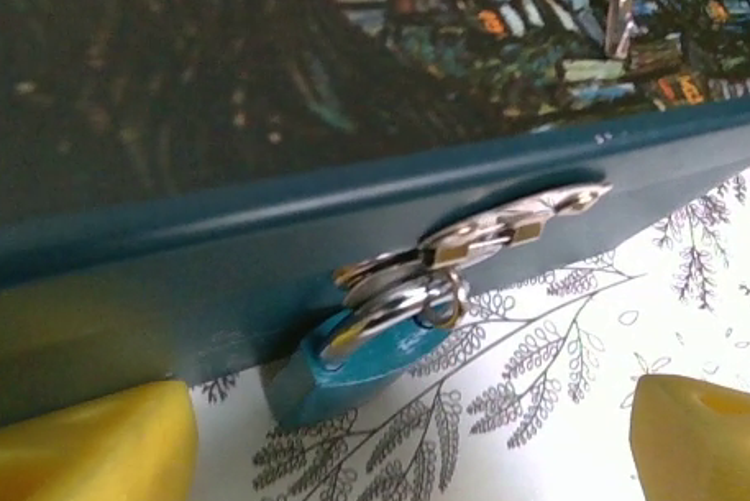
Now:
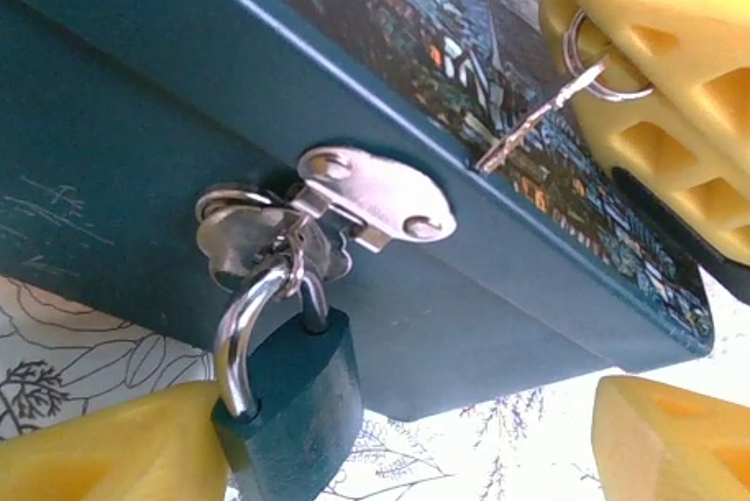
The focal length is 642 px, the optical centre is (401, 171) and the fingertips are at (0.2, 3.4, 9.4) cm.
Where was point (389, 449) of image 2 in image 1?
[558, 268]
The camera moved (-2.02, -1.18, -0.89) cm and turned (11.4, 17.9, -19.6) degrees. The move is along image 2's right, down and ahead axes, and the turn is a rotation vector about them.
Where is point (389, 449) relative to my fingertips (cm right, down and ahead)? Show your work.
Match in image 1: (558, 268)
Lens distortion: small
Without the rotation = (558, 268) rotated by (-11.4, -17.9, 19.6) degrees = (295, 415)
Shift in x = 295 − 389 = -94 px
Pixels from centre = 295 − 401 = -106 px
Depth = (focal length × move right − pixels from centre × move ahead) ÷ shift = (642 × (-2.02) − (-106) × (-0.89)) ÷ (-94) = (-1296.84 − 94.34) ÷ (-94) = -1391.18 ÷ (-94) = 14.8 cm
Right of the camera = (x − centre x) × depth ÷ focal length = (389 − 401) × 14.8 ÷ 642 = -0.3 cm
Down from the camera = (y − centre y) × depth ÷ focal length = (449 − 171) × 14.8 ÷ 642 = 6.4 cm
From the fingertips = (right, down, depth) − fingertips = (-0.3, 6.4, 14.8) − (0.2, 3.4, 9.4) = (-0.5, 3.0, 5.4) cm
Between the fingers? no
